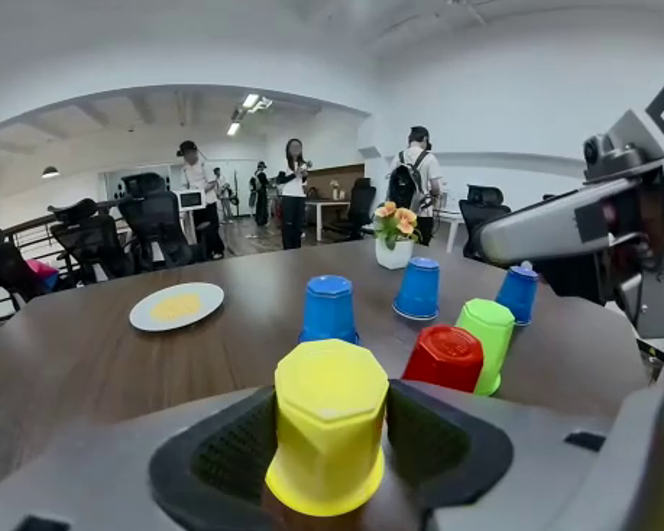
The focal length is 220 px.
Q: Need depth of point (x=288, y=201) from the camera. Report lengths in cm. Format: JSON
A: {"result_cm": 271}
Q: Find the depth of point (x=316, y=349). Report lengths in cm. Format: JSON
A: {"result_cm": 11}
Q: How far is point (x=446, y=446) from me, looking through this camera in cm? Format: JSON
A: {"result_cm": 6}
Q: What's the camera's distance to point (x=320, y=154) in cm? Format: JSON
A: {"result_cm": 430}
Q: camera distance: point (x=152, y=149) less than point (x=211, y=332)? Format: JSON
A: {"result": false}
